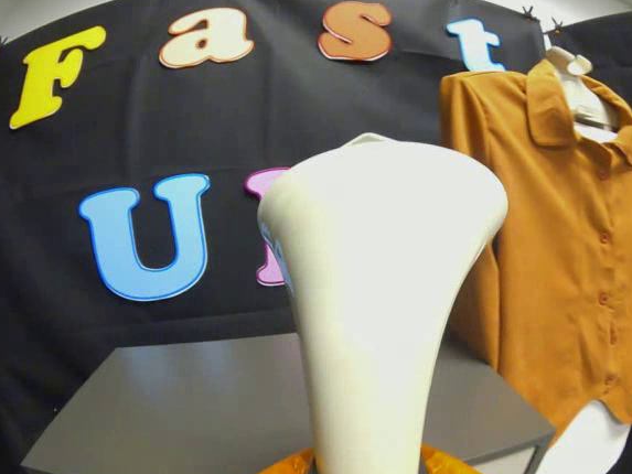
### Please report the distance between the lens and the surface at (211, 201).
The camera is 33.2 inches from the surface at (211, 201).

### At what distance from the camera does the surface at (495, 95) appear?
Roughly 15.0 inches from the viewpoint.

### depth from camera for the surface at (454, 47)
Approximately 37.6 inches.

### The surface at (567, 257) closer than the surface at (391, 304)? Reply YES or NO.
NO.

### Let me know the depth of the surface at (346, 372).
Approximately 3.9 inches.

### Determine whether the surface at (191, 337) is located at a distance greater than 60 inches from the camera. Reply YES or NO.
NO.

### Estimate how far the surface at (495, 95) lies from the surface at (211, 201) in the physical scene.
26.1 inches or so.

